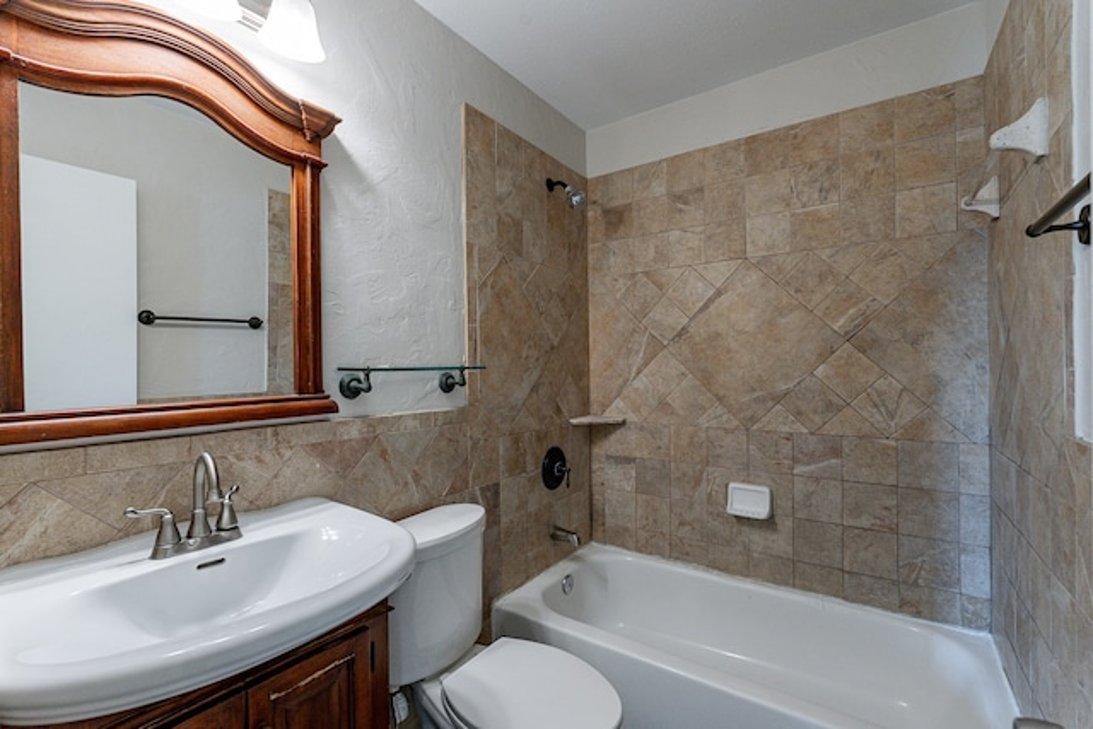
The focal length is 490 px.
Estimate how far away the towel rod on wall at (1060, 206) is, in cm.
86.8
